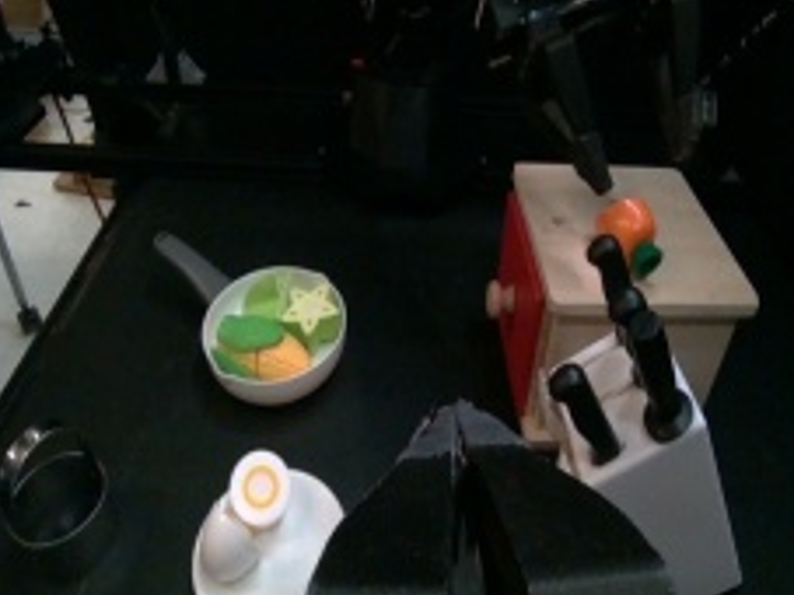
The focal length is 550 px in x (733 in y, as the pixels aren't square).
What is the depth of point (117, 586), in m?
0.377
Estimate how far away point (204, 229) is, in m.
0.646
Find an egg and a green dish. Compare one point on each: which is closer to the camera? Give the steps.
Egg: pixel (257, 523), depth: about 35.7 cm
Green dish: pixel (274, 327), depth: about 50.2 cm
Compare the depths: 35.7 < 50.2
Closer to the camera: egg
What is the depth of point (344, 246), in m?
0.646
